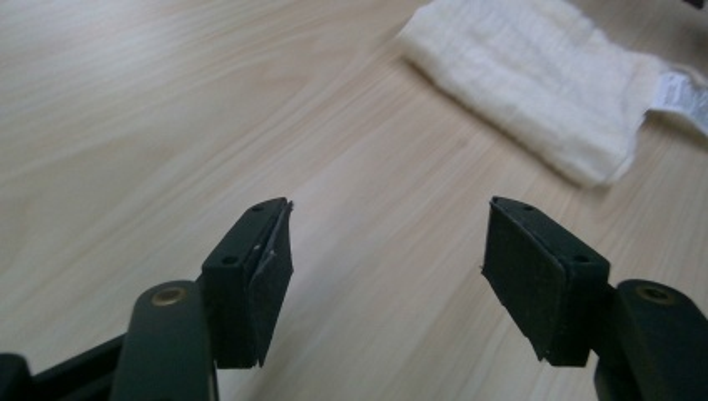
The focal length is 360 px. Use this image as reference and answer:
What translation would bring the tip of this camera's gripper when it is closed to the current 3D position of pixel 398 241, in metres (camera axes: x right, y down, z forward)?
(0.010, 0.011, 0.051)

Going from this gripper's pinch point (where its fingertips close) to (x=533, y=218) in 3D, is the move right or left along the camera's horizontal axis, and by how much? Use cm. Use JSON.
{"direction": "right", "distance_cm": 3.4}

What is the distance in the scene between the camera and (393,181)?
0.180 m

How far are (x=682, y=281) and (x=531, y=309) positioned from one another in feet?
0.560

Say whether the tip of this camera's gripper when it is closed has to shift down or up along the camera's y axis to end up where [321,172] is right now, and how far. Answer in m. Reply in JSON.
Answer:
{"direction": "up", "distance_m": 0.021}

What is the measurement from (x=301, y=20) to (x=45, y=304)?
0.634ft

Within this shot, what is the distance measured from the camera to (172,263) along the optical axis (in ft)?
0.456

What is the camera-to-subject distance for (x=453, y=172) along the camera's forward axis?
190 mm

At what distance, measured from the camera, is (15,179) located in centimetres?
14.1

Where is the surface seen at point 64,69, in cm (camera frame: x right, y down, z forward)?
(-13.7, -6.2, 17.0)

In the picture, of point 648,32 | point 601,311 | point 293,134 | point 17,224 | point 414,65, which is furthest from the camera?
point 648,32

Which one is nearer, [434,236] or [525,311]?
[525,311]

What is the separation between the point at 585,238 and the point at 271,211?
17.1cm

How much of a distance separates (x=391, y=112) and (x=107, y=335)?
162 millimetres

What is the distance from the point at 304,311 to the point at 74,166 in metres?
0.113

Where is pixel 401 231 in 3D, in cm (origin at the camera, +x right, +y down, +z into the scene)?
(2.2, 1.4, 16.7)

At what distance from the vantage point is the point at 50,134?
153 millimetres

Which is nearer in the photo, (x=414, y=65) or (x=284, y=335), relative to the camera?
(x=284, y=335)

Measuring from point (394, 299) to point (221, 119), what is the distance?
0.117 m

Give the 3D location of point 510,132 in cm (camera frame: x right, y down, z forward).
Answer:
(9.3, -4.0, 21.5)

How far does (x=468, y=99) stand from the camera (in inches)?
8.64

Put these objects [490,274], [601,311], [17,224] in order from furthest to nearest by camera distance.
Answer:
[17,224] > [490,274] > [601,311]

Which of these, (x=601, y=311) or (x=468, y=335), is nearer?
(x=601, y=311)

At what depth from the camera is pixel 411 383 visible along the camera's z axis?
13.6cm

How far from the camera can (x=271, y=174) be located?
0.547ft

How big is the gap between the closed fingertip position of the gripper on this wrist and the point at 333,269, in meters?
0.047

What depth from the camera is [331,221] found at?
162mm
